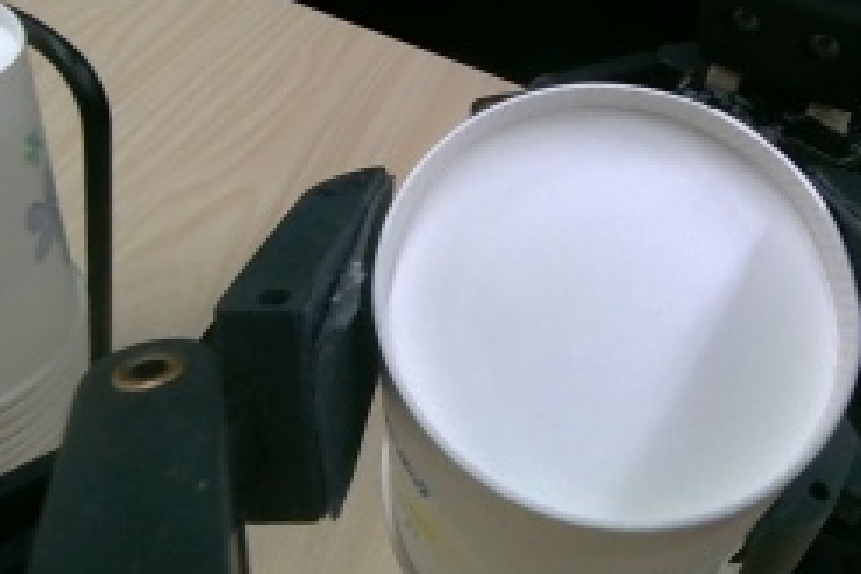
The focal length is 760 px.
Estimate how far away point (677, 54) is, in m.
0.214
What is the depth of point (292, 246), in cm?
8.0
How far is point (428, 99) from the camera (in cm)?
46.9
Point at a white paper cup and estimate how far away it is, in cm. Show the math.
Pixel: (617, 309)
Endpoints: (379, 339), (859, 339)
Size in pixels = 859 - 379 = 480 px
Real size ~ 4.9 cm
Depth = focal length * real size / size in pixels = 760 * 4.9 / 480 = 7.8 cm
